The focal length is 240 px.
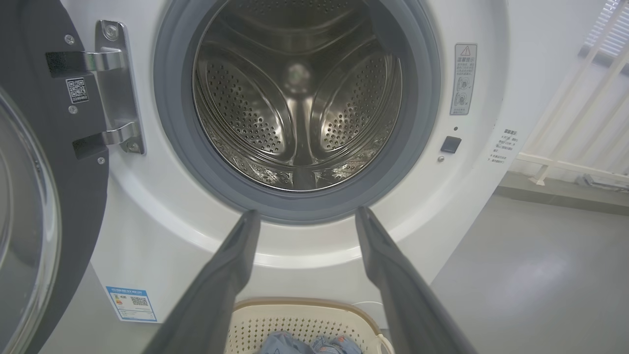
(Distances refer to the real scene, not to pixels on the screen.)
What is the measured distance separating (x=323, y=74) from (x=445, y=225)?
39.9cm

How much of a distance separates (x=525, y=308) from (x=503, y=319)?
10.2 cm

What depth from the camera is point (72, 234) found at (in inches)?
8.51

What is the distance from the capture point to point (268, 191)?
15.02 inches

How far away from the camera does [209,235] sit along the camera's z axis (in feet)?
1.17

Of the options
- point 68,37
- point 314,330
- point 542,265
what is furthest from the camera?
point 542,265

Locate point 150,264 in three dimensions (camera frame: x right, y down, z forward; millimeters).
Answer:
(-249, 142, 363)

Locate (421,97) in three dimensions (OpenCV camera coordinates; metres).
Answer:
(0.124, -0.085, 0.276)

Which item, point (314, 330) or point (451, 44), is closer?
point (451, 44)

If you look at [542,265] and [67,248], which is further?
[542,265]

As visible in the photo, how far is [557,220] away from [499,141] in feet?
4.01

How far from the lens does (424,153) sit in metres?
0.32

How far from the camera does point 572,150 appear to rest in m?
1.20

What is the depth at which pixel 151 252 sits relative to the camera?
1.144 ft

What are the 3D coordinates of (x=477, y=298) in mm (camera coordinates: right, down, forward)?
(458, 354, 661)

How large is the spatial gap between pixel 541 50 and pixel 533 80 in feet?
0.10

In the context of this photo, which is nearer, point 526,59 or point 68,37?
point 68,37

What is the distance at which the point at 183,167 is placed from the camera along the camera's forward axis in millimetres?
301

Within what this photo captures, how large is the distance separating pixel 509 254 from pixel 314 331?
31.17 inches

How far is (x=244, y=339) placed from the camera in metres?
0.44

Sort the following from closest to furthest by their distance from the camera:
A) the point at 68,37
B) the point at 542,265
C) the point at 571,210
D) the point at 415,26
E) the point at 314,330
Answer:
the point at 68,37 < the point at 415,26 < the point at 314,330 < the point at 542,265 < the point at 571,210

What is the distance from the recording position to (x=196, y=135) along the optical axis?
0.29 m

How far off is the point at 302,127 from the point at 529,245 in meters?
0.99
